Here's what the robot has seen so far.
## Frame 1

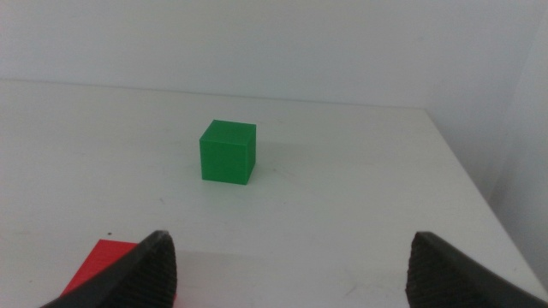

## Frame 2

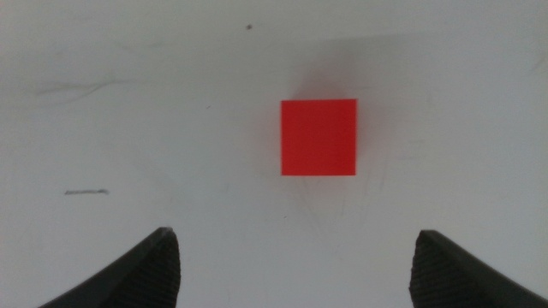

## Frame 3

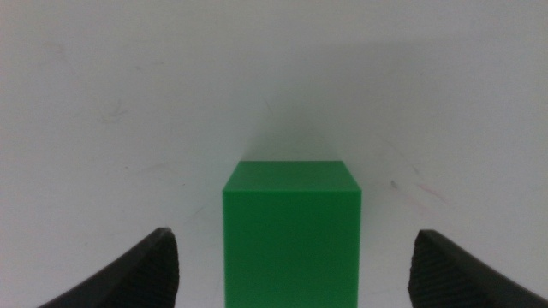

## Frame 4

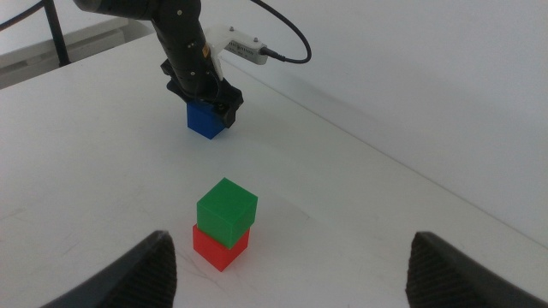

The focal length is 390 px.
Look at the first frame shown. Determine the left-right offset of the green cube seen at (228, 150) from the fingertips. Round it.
5 cm left
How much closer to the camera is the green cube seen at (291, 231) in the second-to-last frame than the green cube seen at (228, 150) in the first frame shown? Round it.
25 cm
